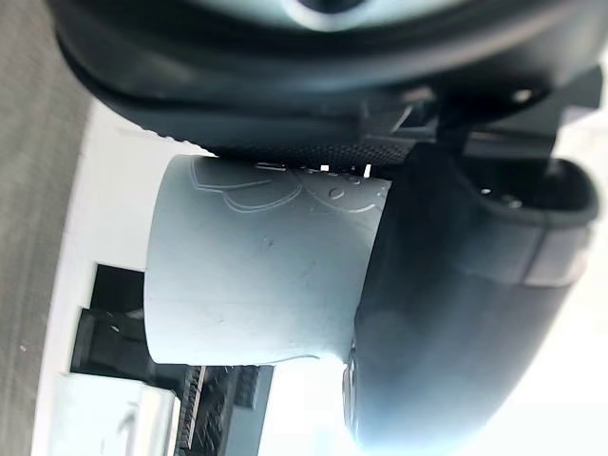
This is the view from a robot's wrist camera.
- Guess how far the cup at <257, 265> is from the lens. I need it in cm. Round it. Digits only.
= 8
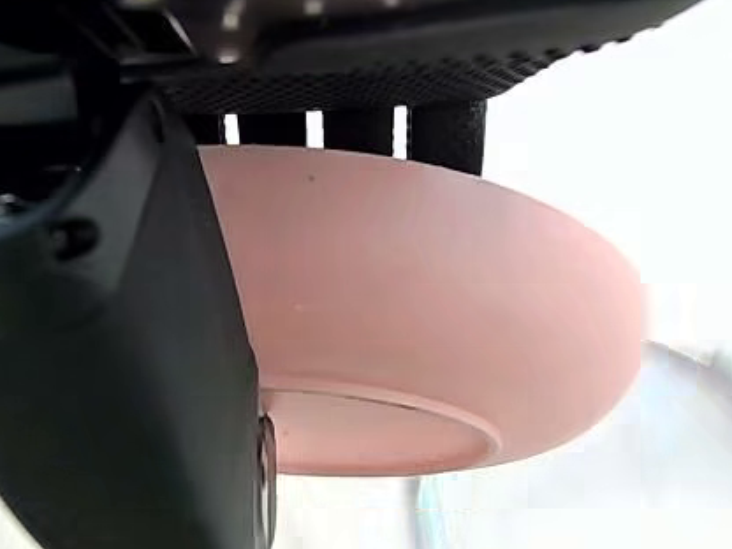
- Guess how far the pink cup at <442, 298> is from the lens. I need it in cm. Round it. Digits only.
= 10
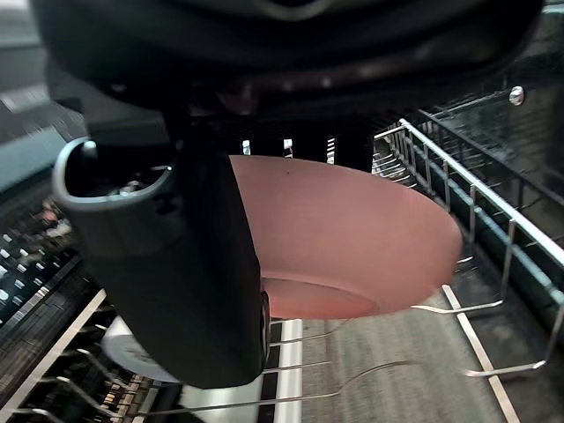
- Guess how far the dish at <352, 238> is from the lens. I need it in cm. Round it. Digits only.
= 10
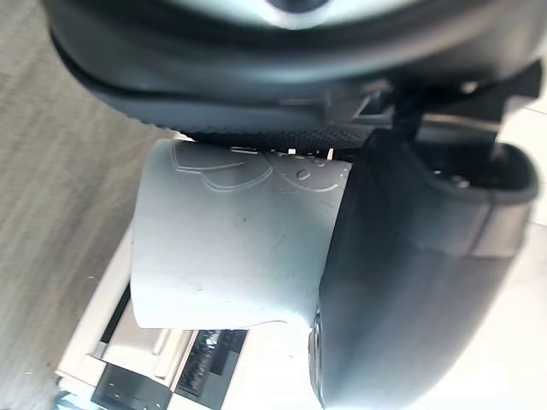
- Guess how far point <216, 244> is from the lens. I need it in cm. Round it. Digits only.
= 8
